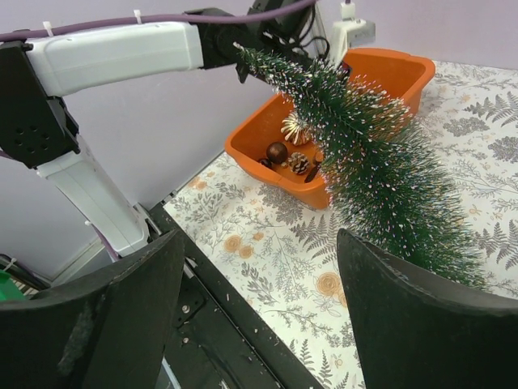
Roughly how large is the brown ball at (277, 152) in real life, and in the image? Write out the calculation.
True size ≈ 4.8 cm
Opposite edges: (277, 142), (277, 164)
Apparent size = 164 − 142 = 22 px
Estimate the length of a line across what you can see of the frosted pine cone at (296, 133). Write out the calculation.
True size ≈ 7.0 cm
Opposite edges: (284, 119), (305, 142)
Apparent size = √((305 − 284)² + (142 − 119)²) = 31 px
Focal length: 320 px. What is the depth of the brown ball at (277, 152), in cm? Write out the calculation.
Distance = focal length × true size / apparent size = 320 × 4.8 / 22 = 69.8 cm
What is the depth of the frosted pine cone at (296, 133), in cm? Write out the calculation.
Distance = focal length × true size / apparent size = 320 × 7.0 / 31 = 72.3 cm
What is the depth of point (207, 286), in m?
0.598
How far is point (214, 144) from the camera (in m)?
0.921
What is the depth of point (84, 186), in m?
0.417
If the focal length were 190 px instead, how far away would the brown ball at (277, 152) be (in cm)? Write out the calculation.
Distance = focal length × true size / apparent size = 190 × 4.8 / 22 = 41.5 cm
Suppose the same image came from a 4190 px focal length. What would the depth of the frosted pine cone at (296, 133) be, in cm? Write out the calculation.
Distance = focal length × true size / apparent size = 4190 × 7.0 / 31 = 946.1 cm
